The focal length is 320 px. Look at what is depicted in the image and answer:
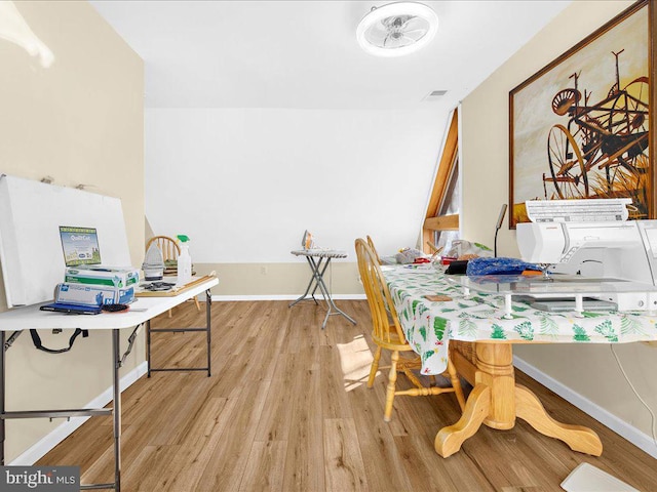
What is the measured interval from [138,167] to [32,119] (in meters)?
0.92

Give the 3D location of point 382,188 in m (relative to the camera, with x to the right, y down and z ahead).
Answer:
(0.74, -0.80, 4.40)

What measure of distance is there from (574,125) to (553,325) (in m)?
1.49

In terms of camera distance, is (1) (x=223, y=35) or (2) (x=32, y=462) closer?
(2) (x=32, y=462)

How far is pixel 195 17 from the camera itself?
2098 millimetres

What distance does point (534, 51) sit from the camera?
7.47 feet

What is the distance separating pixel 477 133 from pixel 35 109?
321cm

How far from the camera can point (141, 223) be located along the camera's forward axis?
7.89ft

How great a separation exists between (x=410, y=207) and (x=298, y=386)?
317 centimetres

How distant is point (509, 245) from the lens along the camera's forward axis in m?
2.54

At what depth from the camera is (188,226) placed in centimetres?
455

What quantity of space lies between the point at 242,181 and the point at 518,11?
3261 millimetres

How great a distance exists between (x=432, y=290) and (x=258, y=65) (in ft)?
7.80

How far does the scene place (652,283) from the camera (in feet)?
3.77

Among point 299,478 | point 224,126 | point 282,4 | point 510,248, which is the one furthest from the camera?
point 224,126

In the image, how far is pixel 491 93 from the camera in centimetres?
283

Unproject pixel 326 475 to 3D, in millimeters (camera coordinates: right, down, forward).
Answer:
(-6, 947, 1324)

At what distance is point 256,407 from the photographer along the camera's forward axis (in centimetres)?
185

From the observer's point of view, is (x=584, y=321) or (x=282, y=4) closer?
(x=584, y=321)

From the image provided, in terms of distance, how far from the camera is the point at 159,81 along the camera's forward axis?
3.00 metres

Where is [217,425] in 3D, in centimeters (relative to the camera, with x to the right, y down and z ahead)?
(-58, 94, 167)

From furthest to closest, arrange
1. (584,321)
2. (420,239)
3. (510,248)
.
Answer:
(420,239) > (510,248) > (584,321)

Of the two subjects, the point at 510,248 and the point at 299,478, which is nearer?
the point at 299,478
